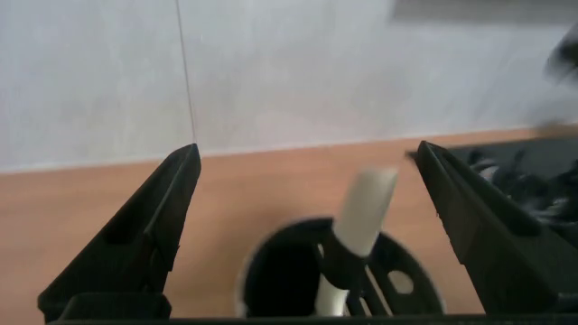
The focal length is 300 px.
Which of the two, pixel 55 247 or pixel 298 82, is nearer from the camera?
pixel 55 247

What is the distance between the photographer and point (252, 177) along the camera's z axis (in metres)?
0.63

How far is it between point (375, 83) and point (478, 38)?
30.0 centimetres

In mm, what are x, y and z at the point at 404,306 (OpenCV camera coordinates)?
(81, 99, 205)

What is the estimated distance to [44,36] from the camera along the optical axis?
48.9cm

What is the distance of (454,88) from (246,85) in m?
0.60

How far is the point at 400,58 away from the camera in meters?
0.71

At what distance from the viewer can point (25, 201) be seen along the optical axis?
49.2cm

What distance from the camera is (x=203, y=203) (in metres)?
0.55

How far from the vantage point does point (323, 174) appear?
0.68 metres

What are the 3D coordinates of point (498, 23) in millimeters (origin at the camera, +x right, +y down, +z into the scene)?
(536, -362, 738)

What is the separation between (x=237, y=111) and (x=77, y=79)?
0.31 metres

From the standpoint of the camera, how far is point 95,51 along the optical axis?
0.52 m

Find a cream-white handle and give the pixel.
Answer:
(367,212)

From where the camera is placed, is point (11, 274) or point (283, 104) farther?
point (283, 104)

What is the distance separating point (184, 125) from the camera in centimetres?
66.1

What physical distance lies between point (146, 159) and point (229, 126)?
206 mm

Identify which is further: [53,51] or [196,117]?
[196,117]
